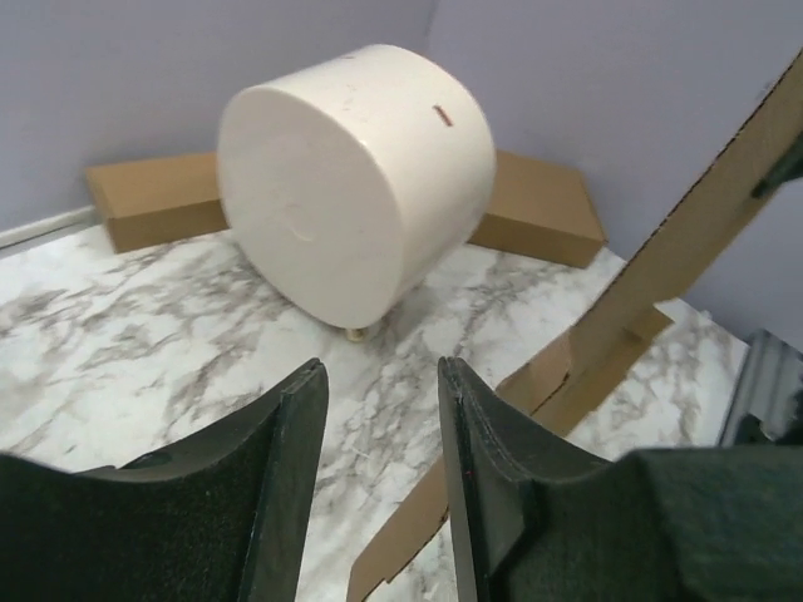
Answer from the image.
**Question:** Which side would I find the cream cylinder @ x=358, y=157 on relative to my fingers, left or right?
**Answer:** Measured against the claw, the cream cylinder @ x=358, y=157 lies left.

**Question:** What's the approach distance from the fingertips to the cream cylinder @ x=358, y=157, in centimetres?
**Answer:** Along the gripper's pointing direction, the cream cylinder @ x=358, y=157 lies ahead of the fingertips by 25.0 centimeters.

